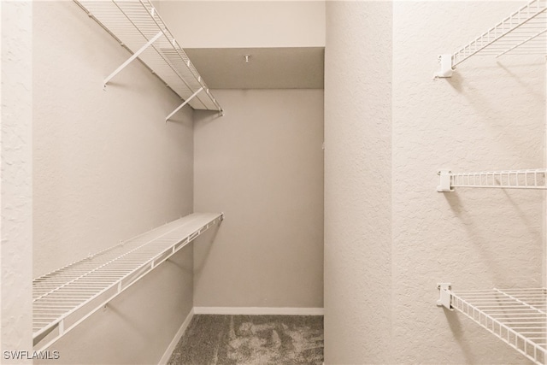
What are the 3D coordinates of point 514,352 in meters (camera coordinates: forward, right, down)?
(0.81, 0.66, 0.47)

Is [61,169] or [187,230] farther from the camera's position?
[187,230]

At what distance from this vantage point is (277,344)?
7.06 feet

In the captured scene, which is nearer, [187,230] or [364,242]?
[364,242]

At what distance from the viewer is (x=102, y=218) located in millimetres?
1194

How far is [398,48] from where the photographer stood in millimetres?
817

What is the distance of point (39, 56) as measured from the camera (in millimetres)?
859

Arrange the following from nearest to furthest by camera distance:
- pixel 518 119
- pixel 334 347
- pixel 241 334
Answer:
pixel 518 119 → pixel 334 347 → pixel 241 334

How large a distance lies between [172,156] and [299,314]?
173 centimetres

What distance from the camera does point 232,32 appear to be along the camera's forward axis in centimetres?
179

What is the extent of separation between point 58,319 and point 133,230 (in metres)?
0.90

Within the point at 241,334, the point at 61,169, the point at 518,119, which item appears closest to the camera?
the point at 518,119

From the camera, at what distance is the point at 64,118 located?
97 centimetres

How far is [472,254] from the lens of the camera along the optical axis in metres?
0.81

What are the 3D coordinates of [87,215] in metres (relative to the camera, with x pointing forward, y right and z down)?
(1.09, -0.69, 0.12)

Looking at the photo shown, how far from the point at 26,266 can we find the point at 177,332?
1995 mm

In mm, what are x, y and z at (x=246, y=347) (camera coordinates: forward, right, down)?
(2100, -192, 1174)

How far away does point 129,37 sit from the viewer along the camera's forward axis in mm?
1271

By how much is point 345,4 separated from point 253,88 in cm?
142

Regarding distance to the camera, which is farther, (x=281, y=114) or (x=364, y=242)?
(x=281, y=114)

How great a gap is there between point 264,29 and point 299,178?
1.26 metres

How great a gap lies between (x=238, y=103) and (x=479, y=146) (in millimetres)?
2121

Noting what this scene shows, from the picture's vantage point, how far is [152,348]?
1.73 meters
